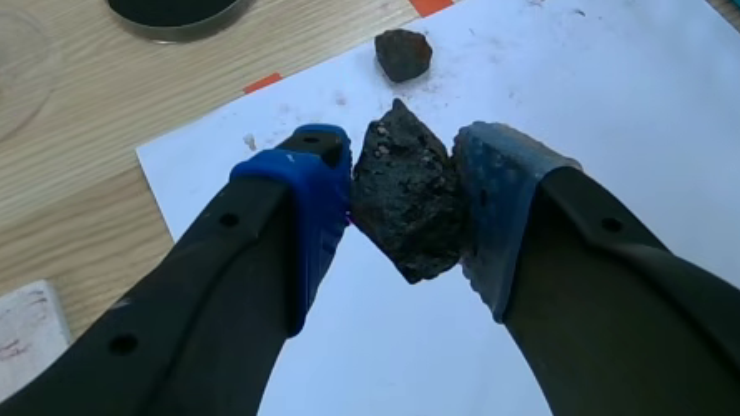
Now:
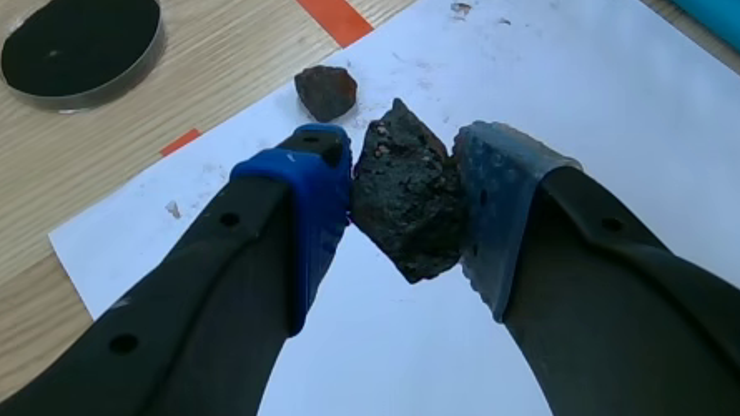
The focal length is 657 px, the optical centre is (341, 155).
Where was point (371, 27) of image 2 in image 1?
[451, 1]
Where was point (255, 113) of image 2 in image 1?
[334, 66]
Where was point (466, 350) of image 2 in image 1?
hidden
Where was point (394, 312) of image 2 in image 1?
hidden
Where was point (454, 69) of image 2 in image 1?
[525, 49]
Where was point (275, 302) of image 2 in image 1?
on the gripper
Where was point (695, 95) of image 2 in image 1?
out of view
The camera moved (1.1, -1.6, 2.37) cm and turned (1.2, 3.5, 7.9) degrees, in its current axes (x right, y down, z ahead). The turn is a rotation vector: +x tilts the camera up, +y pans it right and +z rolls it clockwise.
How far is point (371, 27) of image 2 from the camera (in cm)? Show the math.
In image 1: (451, 1)
Lens distortion: small
Corrected for the turn = (451, 1) rotated by (-1.2, -3.5, -7.9) degrees = (389, 6)
Parallax in y = 6 − 27 = -21 px
Pixels from centre = 6 − 155 = -149 px
Depth = (focal length × move down − pixels from centre × move ahead) / parallax = (657 × (-1.6) − (-149) × 2.37) / (-21) = (-1051.2 − (-353.13)) / (-21) = -698.07 / (-21) = 33.2 cm
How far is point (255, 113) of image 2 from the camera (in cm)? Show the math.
In image 1: (334, 66)
Lens distortion: small
Corrected for the turn = (334, 66) rotated by (-1.2, -3.5, -7.9) degrees = (283, 84)
Parallax in y = 84 − 113 = -29 px
Pixels from centre = 84 − 155 = -71 px
Depth = (focal length × move down − pixels from centre × move ahead) / parallax = (657 × (-1.6) − (-71) × 2.37) / (-29) = (-1051.2 − (-168.27)) / (-29) = -882.93 / (-29) = 30.4 cm
